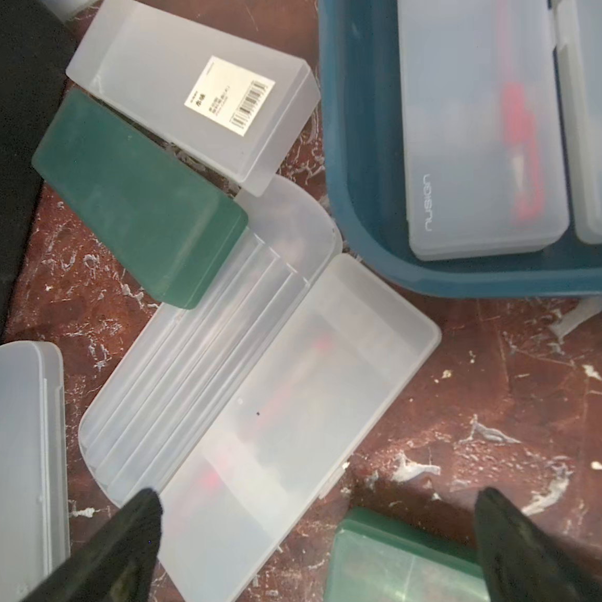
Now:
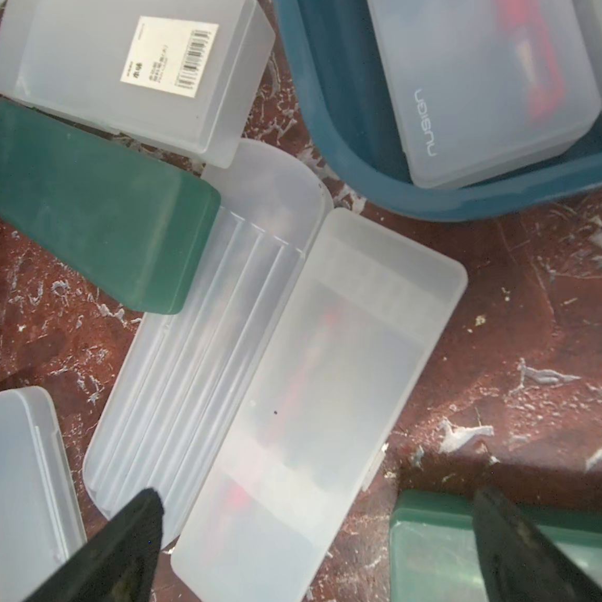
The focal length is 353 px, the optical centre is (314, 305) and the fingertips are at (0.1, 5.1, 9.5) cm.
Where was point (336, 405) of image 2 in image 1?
[310, 420]
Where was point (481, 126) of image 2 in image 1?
[472, 216]
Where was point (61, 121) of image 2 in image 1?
[123, 119]
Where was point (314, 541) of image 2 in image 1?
[269, 533]
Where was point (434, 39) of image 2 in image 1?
[448, 135]
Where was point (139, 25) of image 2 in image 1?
[209, 63]
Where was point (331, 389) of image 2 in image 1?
[309, 405]
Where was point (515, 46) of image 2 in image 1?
[511, 158]
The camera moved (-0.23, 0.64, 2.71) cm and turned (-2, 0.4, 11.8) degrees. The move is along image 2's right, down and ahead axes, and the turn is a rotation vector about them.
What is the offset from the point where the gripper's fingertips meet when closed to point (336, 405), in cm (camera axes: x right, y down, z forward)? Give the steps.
In image 1: (310, 420)
Lens distortion: small
Without the rotation = (310, 420) rotated by (2, -0.4, -11.8) degrees = (330, 405)
Parallax in x = 330 - 336 = -6 px, too small to triangulate
Depth by eye ≈ 16.2 cm
Right of the camera ≈ 1.0 cm
Down from the camera ≈ 4.3 cm
From the fingertips = (right, down, depth) - fingertips = (1.0, 4.3, 16.2) - (0.1, 5.1, 9.5) = (0.9, -0.8, 6.7) cm
Is that point where the fingertips would close? no
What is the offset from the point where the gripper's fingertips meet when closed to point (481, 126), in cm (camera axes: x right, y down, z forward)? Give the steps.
In image 1: (472, 216)
Lens distortion: small, but non-square pixels can throw off triangulation
Depth by eye ≈ 14.1 cm
Right of the camera ≈ 6.7 cm
Down from the camera ≈ -6.7 cm
From the fingertips = (right, down, depth) - fingertips = (6.7, -6.7, 14.1) - (0.1, 5.1, 9.5) = (6.6, -11.8, 4.6) cm
Is that point where the fingertips would close? no
